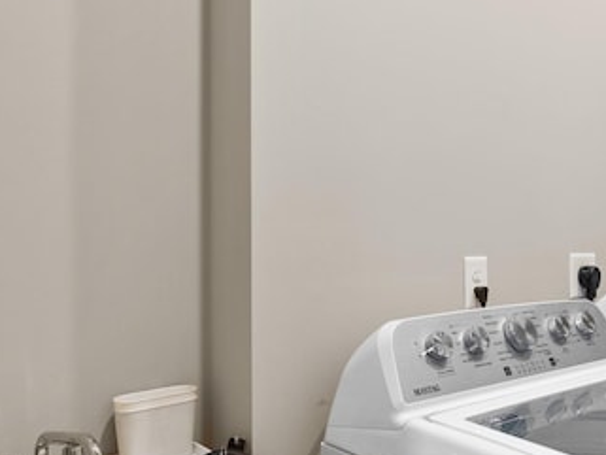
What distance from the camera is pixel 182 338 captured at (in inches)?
51.7

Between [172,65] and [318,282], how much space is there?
1.66ft

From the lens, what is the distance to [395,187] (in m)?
1.35

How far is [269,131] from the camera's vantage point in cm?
121

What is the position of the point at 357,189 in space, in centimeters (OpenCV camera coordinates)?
(11, -8, 131)

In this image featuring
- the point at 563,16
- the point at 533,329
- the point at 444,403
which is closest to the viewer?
the point at 444,403

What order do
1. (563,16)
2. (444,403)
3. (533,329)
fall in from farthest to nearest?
1. (563,16)
2. (533,329)
3. (444,403)

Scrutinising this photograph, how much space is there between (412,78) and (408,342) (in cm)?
60

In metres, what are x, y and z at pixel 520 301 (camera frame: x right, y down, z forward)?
(0.54, 0.18, 1.53)

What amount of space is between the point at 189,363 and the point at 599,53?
1.39 metres

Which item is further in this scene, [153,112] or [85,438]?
[153,112]

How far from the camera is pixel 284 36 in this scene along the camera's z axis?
4.06 feet

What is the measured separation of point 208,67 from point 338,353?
63 centimetres

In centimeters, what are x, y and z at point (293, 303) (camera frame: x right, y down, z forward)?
(-1, 14, 122)

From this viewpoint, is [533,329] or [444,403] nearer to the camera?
[444,403]

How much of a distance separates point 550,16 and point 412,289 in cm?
86

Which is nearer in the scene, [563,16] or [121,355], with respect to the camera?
[121,355]

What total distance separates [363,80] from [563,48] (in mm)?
695

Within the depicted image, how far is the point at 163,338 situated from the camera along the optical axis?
4.25 ft

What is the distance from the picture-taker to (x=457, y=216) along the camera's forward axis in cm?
144

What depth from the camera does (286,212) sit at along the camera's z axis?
1.22 meters

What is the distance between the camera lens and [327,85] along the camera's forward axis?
1.28 m

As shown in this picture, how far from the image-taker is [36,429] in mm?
1174
